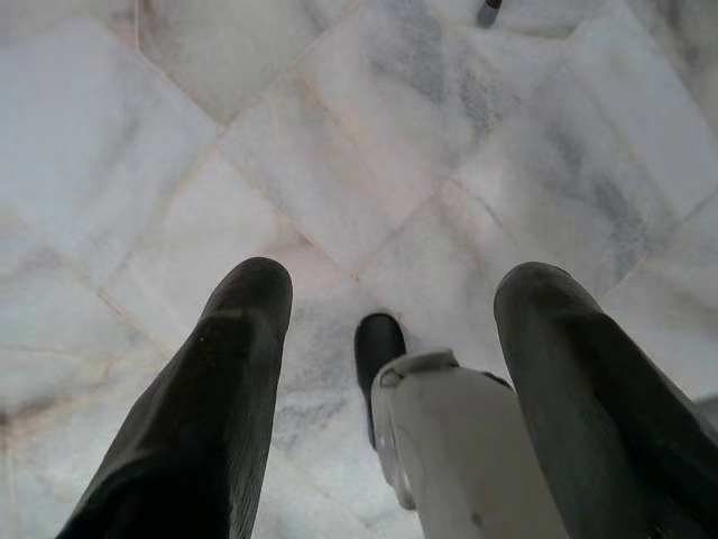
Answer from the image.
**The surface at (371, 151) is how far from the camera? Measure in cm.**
I'd say 63.7 cm.

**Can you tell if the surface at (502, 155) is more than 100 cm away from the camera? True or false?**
false

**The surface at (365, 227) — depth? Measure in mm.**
Roughly 636 mm from the viewpoint.

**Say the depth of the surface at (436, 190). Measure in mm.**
Roughly 640 mm.

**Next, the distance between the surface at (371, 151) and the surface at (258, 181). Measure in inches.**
Roughly 6.4 in in a straight line.

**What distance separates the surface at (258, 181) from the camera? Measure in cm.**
The depth is 63.0 cm.

